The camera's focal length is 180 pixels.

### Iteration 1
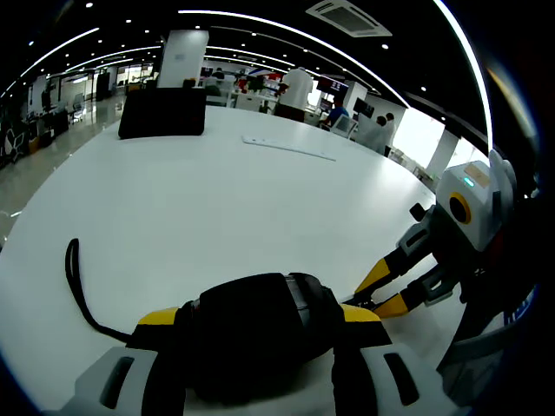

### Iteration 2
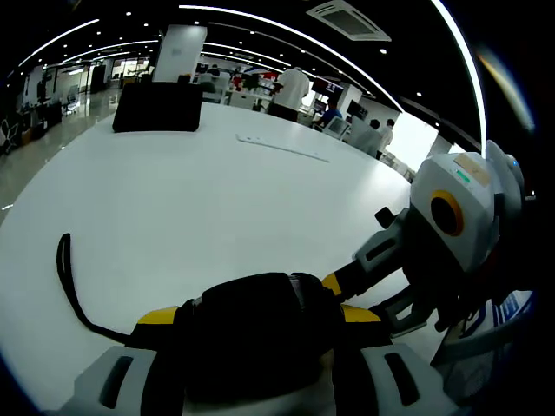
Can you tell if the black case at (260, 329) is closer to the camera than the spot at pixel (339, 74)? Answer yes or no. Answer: yes
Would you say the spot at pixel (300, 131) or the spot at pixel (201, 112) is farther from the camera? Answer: the spot at pixel (300, 131)
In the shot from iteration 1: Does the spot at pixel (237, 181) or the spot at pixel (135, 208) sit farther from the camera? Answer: the spot at pixel (237, 181)
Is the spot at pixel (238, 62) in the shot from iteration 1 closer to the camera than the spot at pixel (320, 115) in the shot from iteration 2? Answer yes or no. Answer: no
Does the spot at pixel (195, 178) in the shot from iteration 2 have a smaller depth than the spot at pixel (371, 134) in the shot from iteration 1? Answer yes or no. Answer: yes
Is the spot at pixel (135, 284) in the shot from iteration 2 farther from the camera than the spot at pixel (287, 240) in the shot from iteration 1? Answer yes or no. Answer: no
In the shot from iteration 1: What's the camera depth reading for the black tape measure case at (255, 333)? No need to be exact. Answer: 0.05 m
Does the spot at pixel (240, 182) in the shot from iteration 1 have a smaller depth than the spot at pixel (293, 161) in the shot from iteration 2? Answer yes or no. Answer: yes
